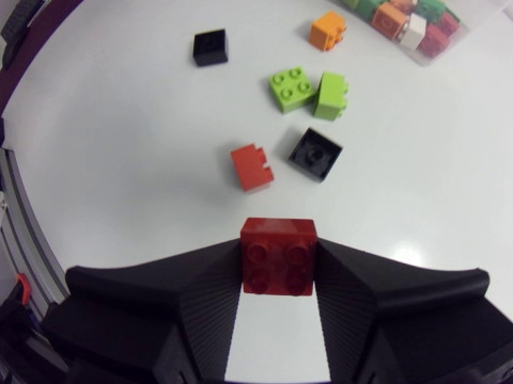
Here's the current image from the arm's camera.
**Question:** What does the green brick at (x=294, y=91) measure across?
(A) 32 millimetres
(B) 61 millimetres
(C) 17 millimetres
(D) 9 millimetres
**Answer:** A

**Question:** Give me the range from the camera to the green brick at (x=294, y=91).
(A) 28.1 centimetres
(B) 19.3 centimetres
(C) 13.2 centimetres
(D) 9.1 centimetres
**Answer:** B

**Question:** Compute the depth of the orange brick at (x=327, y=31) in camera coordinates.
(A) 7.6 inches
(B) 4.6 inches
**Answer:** A

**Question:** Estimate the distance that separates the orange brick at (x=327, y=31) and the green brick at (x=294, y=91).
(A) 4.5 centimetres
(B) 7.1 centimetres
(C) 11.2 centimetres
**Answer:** B

